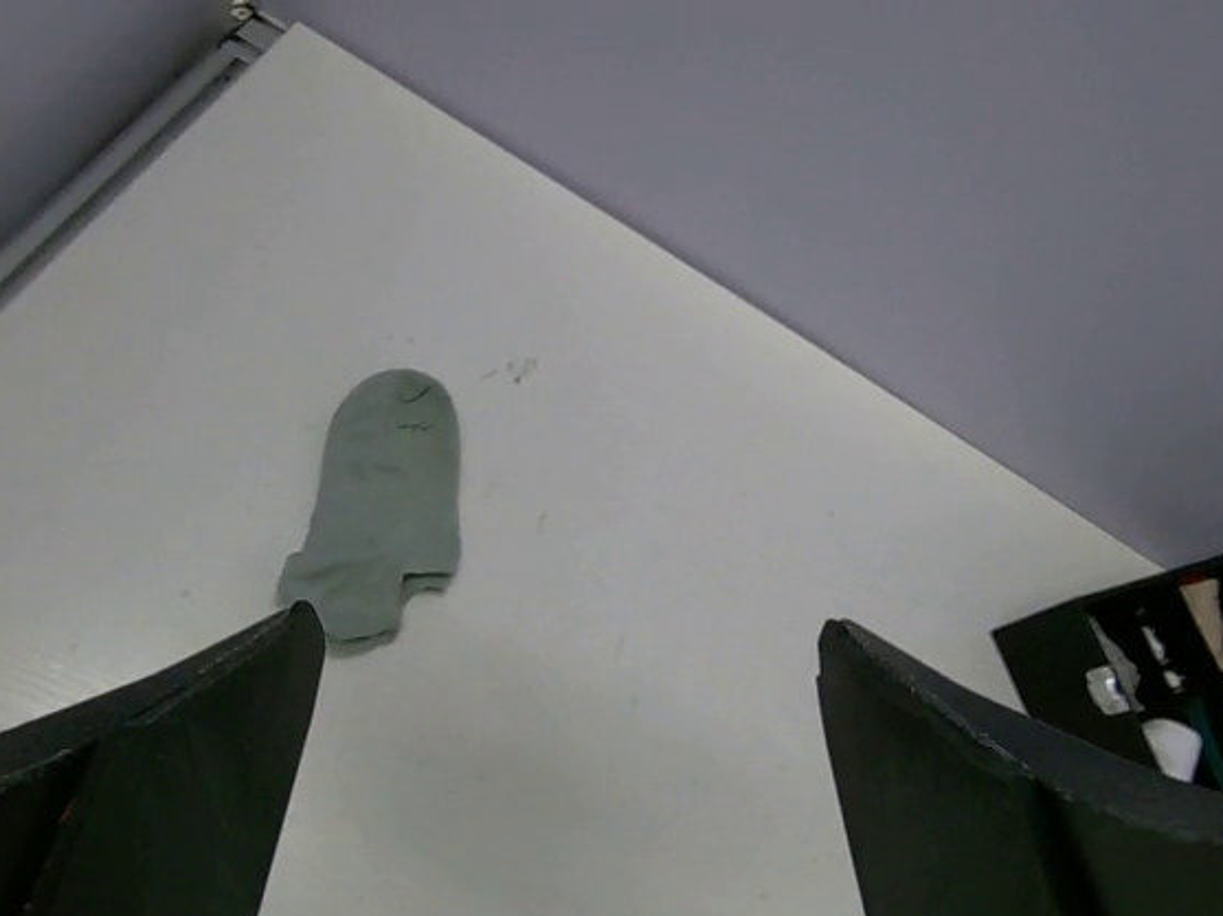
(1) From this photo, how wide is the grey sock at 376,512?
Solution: 0.08 m
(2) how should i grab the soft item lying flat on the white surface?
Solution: Pinch a fold of the fabric from above and lift gently, since it lies too flat to grip from the sides.
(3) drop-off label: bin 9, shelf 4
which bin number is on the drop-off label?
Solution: bin 9
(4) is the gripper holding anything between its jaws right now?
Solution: No, the space between the jaws is empty.
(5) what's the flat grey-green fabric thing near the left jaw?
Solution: an ankle sock
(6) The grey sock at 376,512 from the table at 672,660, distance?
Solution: 0.19 m
